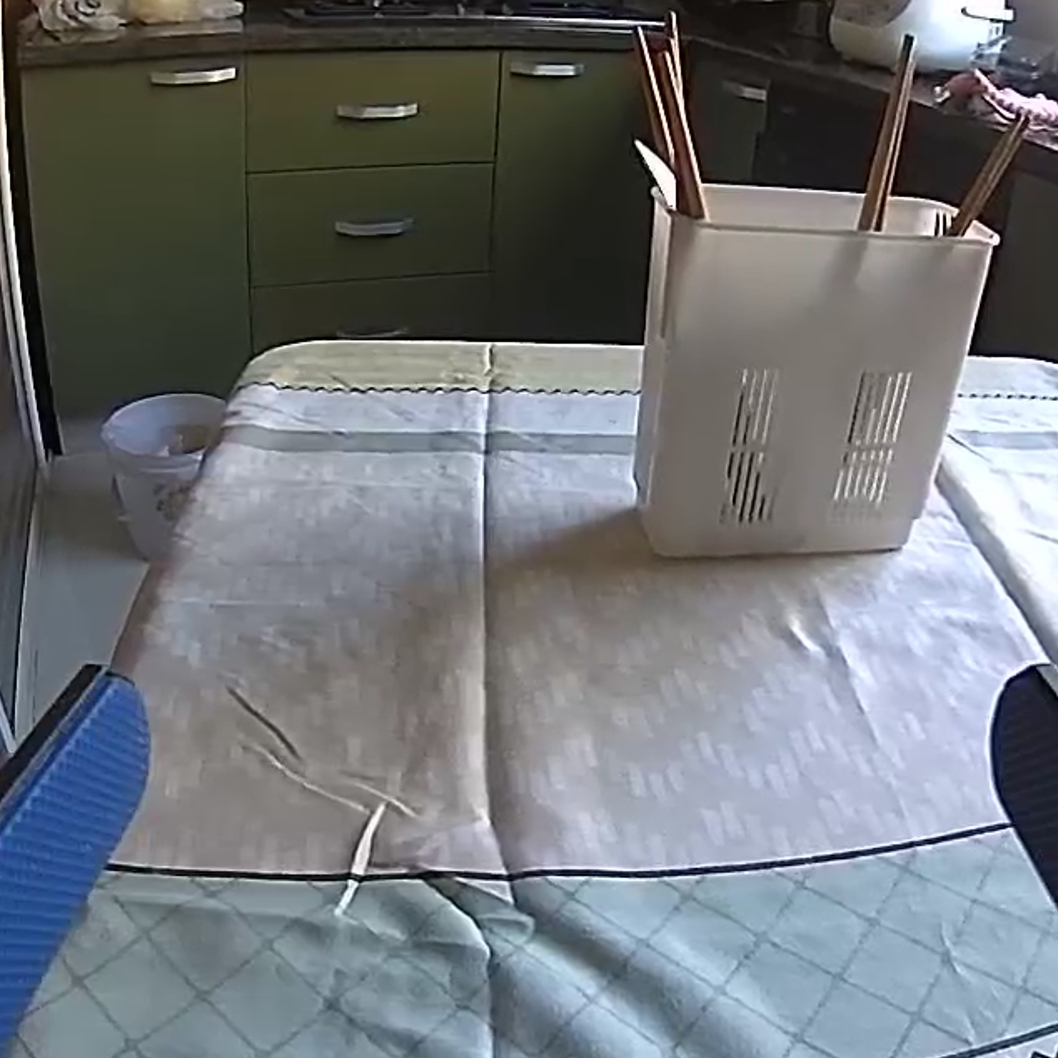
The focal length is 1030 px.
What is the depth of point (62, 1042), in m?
0.216
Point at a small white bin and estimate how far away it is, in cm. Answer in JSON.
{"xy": [156, 463], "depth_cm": 152.3}
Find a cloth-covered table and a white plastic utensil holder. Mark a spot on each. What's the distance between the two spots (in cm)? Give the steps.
Cloth-covered table: at (611, 771), depth ≈ 34.0 cm
White plastic utensil holder: at (806, 371), depth ≈ 42.3 cm
Gap across the image ≈ 16.4 cm
Depth gap = 42.3 − 34.0 = 8.3 cm
Straight-line distance = √(gap across the image² + depth gap²) = √(16.4² + 8.3²) = 18.4 cm
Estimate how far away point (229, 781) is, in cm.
31.9
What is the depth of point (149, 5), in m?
1.728
